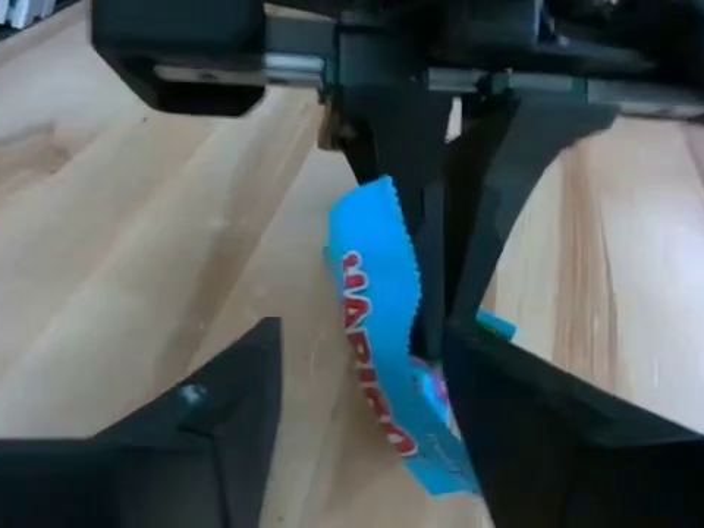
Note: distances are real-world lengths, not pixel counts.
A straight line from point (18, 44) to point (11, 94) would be 5 cm long.
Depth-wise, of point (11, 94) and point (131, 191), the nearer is point (131, 191).
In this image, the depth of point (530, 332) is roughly 17 cm.
